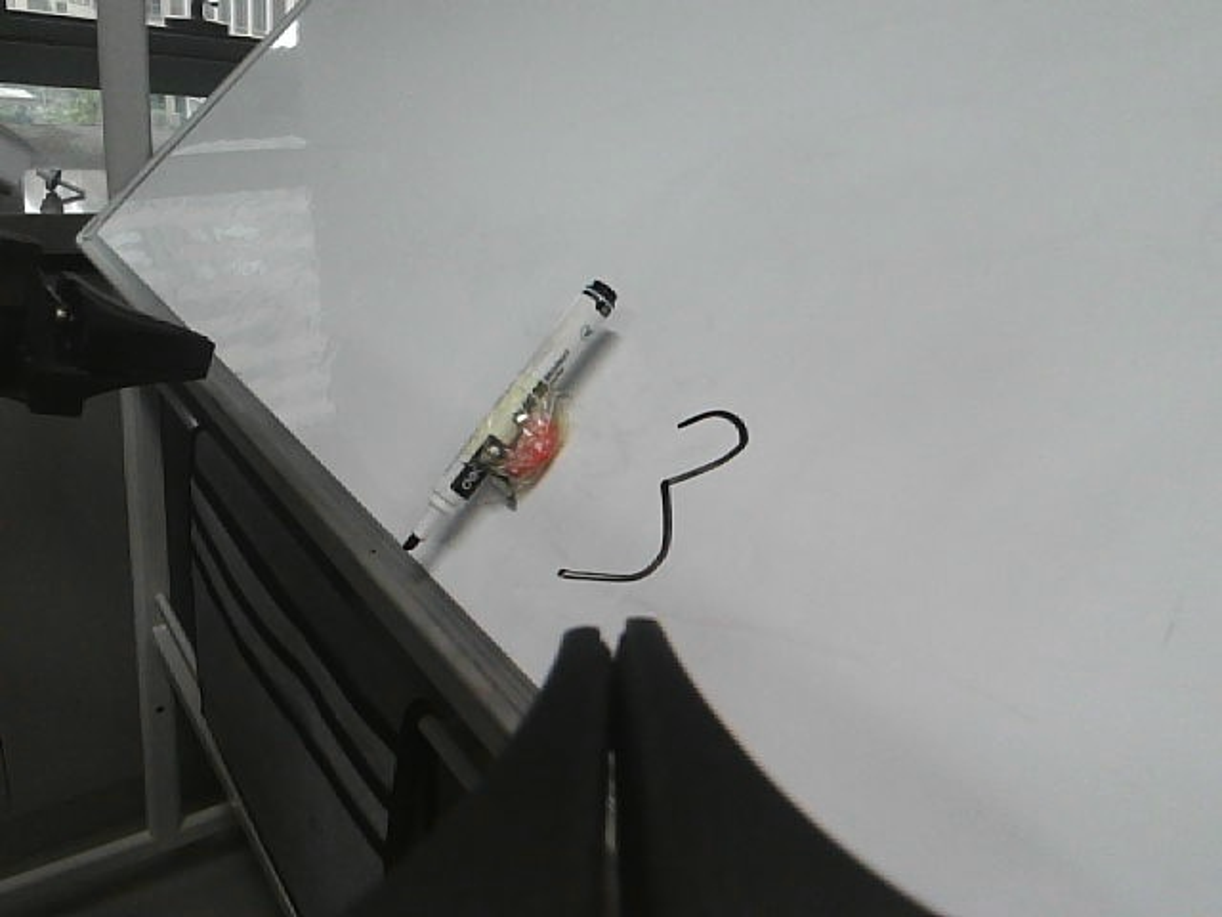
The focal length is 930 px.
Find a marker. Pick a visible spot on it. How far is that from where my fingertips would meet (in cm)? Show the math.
Where the fingertips would meet: at (623, 692), depth: about 11.7 cm
Marker: at (558, 354), depth: about 39.4 cm
Ahead = object depth - fingertip depth = 39.4 - 11.7 = 27.7 cm
Right of the fingertips: about -2.6 cm
Down from the fingertips: about -6.7 cm
Total distance = sqrt(ahead^2 + right^2 + down^2) = sqrt(27.7^2 + (-2.6)^2 + (-6.7)^2) = 28.6 cm
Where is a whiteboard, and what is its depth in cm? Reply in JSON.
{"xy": [909, 237], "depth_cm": 36.4}
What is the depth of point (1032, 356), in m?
0.311
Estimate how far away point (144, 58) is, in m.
0.823
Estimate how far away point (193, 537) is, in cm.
77.6
